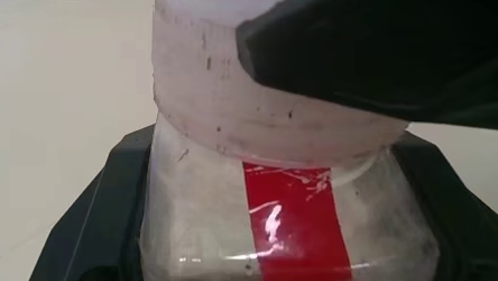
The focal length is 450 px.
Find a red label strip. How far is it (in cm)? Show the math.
Pixel: (301, 251)
Edge pixels: (260, 266), (347, 257)
Size in the image = √((347 − 260)² + (266 − 257)²) = 87 px
Physical size ≈ 1.1 cm
Depth = focal length × physical size / size in the image = 450 × 1.1 / 87 = 5.7 cm
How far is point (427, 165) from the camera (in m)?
0.070
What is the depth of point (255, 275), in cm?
5.5
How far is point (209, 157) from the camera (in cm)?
6.2
